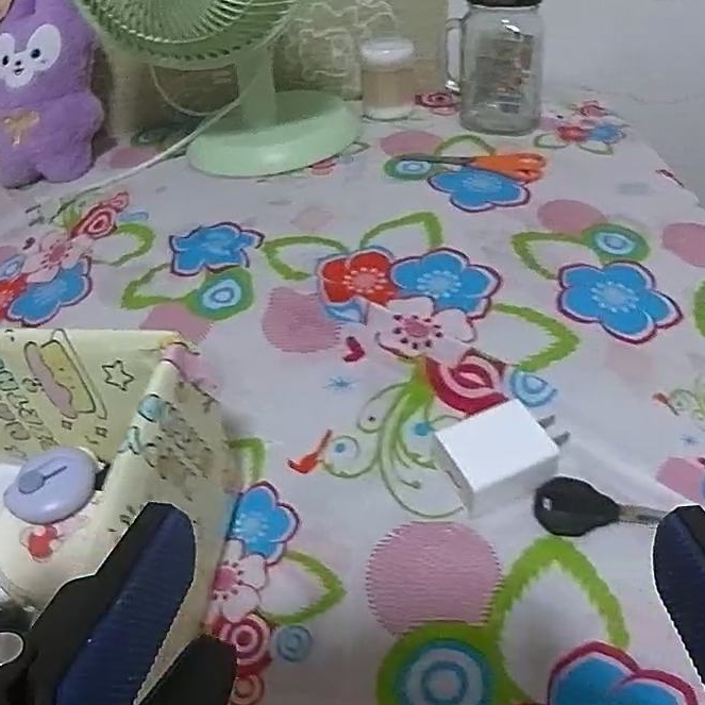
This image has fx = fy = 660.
Prompt: Looking through the camera, how would the black key located at column 575, row 508 have to move, left/right, up/down and forward/back, to end up at the white charger cube located at column 498, row 457? In millimeters, please.
Response: left: 36; up: 25; back: 1

Prompt: The white charger cube located at column 498, row 457 narrower than 60 millimetres?
Response: Yep.

